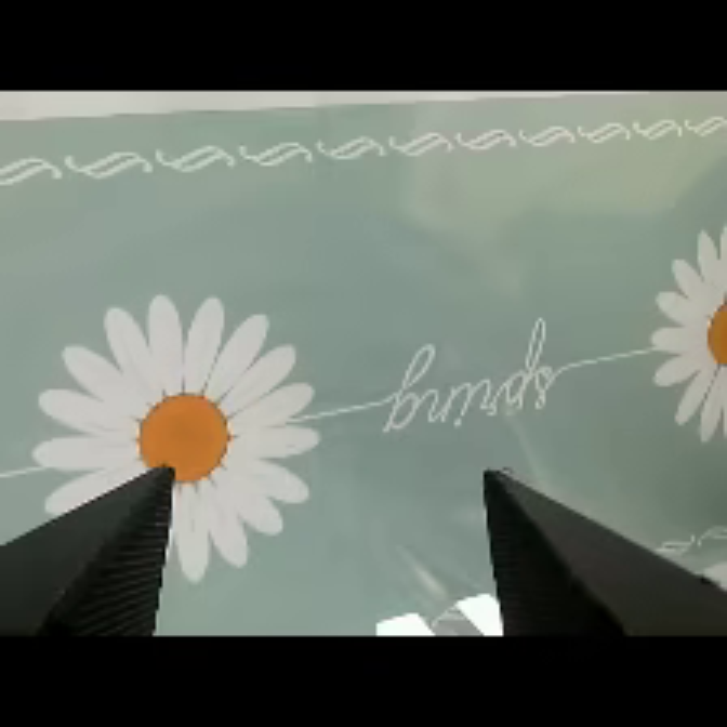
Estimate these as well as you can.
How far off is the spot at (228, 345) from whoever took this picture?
33.0 cm.
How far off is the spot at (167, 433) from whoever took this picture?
32.4 cm.
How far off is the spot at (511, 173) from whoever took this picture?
37.4 cm.
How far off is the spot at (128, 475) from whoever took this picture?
31.9 cm.
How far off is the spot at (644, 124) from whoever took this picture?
40.1 cm.
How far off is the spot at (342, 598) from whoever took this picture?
36.2 cm.
